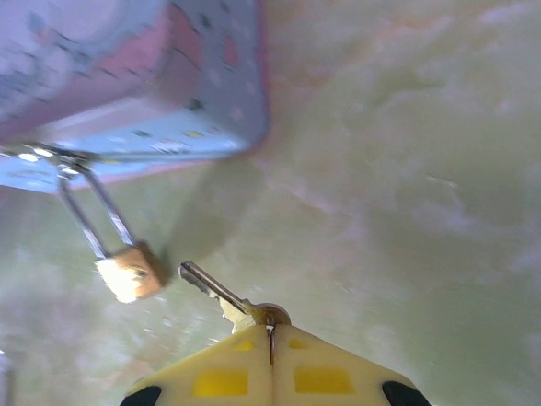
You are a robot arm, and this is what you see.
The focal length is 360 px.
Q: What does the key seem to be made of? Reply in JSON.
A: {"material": "metal"}
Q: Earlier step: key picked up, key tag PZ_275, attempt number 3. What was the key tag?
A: PZ_275
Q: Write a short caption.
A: A gripper holds a key close to a small padlock.
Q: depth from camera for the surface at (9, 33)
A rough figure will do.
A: approximately 14 centimeters
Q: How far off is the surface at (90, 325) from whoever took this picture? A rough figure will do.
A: approximately 20 centimeters
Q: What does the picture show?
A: A yellow gripper holds a key near a padlock hanging from a pale blue printed box on a mottled greenish surface.
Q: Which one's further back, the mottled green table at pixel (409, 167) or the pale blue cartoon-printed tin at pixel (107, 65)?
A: the mottled green table
